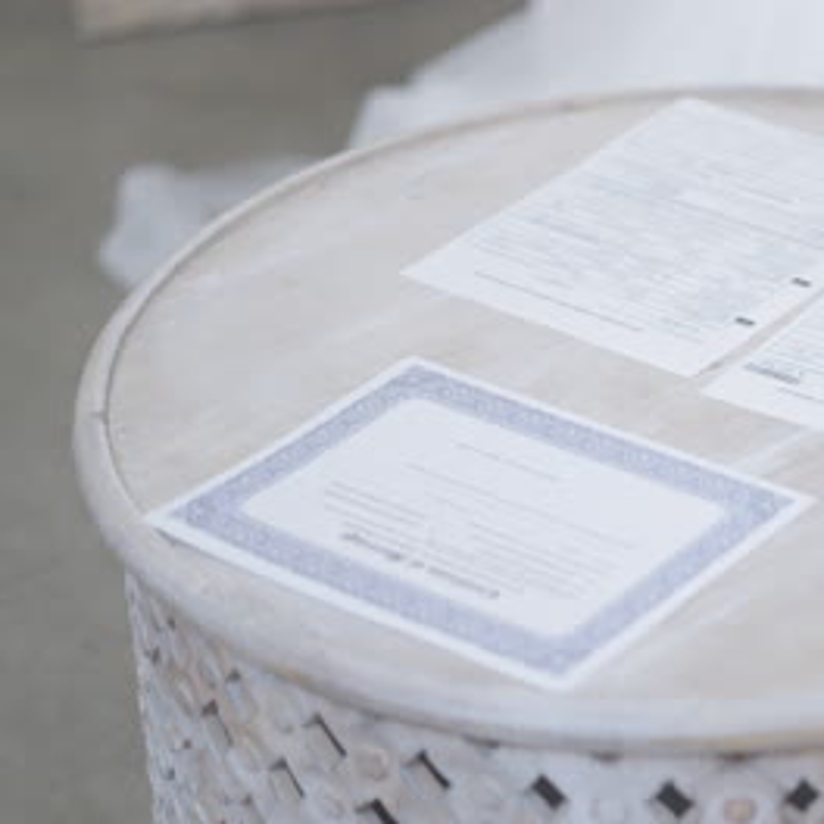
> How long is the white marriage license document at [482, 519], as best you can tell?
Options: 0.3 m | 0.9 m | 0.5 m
0.3 m
